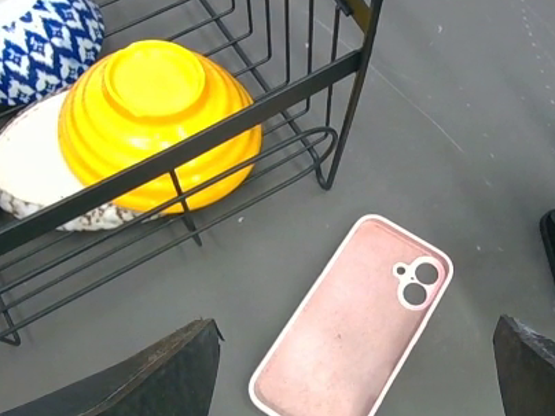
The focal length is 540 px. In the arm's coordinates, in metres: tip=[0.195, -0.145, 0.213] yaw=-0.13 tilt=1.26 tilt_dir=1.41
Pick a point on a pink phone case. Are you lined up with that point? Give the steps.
Pink phone case: pixel (323, 379)
Going straight down, the gripper lands at: (323, 413)
Error right in the picture ≈ -0.001 m
Error up in the picture ≈ 0.021 m
Picture right, in the arm's axes = (cos(yaw), sin(yaw)) = (cos(-0.13), sin(-0.13)) = (0.992, -0.130)
Picture up, in the arm's axes = (-sin(yaw), cos(yaw)) = (0.130, 0.992)
Move = error right * picture right + error up * picture up = -0.001 * (0.992, -0.130) + 0.021 * (0.130, 0.992) = (0.002, 0.021) m
New position = tip + move = (0.195, -0.145) + (0.002, 0.021) = (0.197, -0.124) m
Distance to move = sqrt(0.002^2 + 0.021^2) = 0.021 m
Lined up (within 0.02 m)? 0.021 >= 0.02, so no
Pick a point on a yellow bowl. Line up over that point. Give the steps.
Yellow bowl: pixel (153, 94)
Going straight down, the gripper lands at: (323, 413)
Error right in the picture ≈ -0.105 m
Error up in the picture ≈ 0.165 m
Picture right, in the arm's axes = (cos(yaw), sin(yaw)) = (cos(-0.13), sin(-0.13)) = (0.992, -0.130)
Picture up, in the arm's axes = (-sin(yaw), cos(yaw)) = (0.130, 0.992)
Move = error right * picture right + error up * picture up = -0.105 * (0.992, -0.130) + 0.165 * (0.130, 0.992) = (-0.083, 0.177) m
New position = tip + move = (0.195, -0.145) + (-0.083, 0.177) = (0.112, 0.032) m
Distance to move = sqrt((-0.083)^2 + 0.177^2) = 0.195 m
Already lined up (within 0.02 m)? 0.195 >= 0.02, so no
